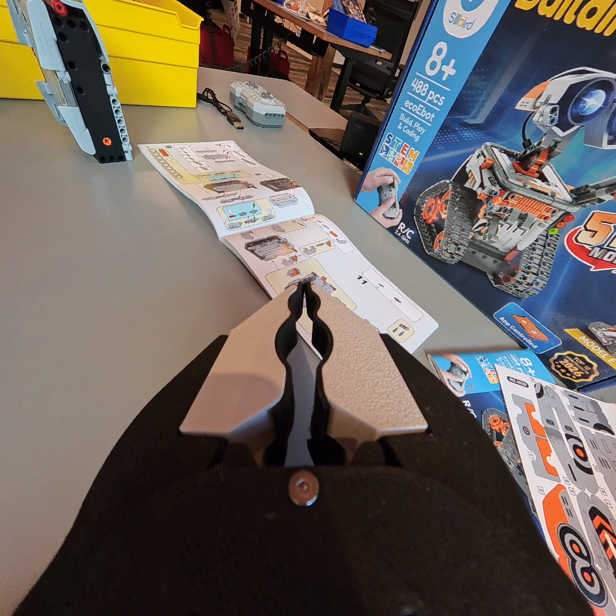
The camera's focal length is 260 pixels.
Less than 3.2 centimeters from the camera: is that where the spot at pixel column 242, row 397 is? Write 1 for yes and 0 for no.
0
What is the direct line distance between the spot at pixel column 530, row 147 and the instruction booklet near column 266, row 216? No need to be exact. Tell me briefly.
Roughly 23 centimeters.
Depth ordering question: the spot at pixel column 530, row 147 in front of the spot at pixel column 459, row 131 relative to the camera? Write 1 for yes and 0 for no.
1
How much distance separates the camera from the instruction booklet near column 266, row 216? No need to be exact. Tell me briefly.
Around 27 centimeters.
